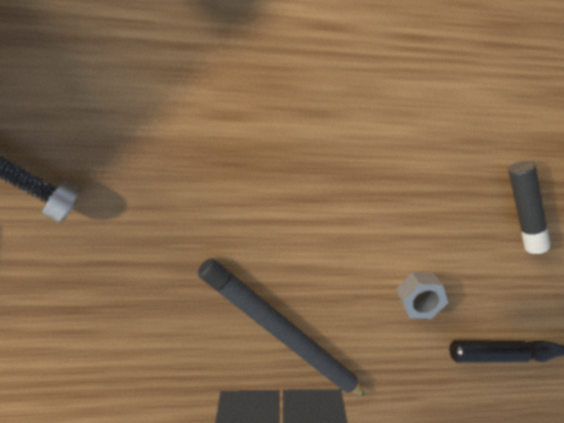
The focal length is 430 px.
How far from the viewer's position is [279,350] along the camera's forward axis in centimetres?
21.6

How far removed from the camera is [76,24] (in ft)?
0.475

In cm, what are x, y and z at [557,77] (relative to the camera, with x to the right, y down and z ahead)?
(11.1, -5.4, 17.1)

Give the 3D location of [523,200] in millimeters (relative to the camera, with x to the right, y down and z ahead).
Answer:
(104, -5, 183)

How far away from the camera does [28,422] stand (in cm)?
21.7

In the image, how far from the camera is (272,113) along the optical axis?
0.165 metres

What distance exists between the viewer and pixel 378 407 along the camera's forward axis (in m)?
0.241

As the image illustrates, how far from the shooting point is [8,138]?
158 mm

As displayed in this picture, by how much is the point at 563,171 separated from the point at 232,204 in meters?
0.147

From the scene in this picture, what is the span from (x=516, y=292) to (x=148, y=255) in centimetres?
18.0

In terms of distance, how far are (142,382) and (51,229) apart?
0.090 metres

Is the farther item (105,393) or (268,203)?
(105,393)

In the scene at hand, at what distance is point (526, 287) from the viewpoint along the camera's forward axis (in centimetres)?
21.6

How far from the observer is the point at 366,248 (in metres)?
0.196

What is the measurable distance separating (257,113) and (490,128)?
9.7cm
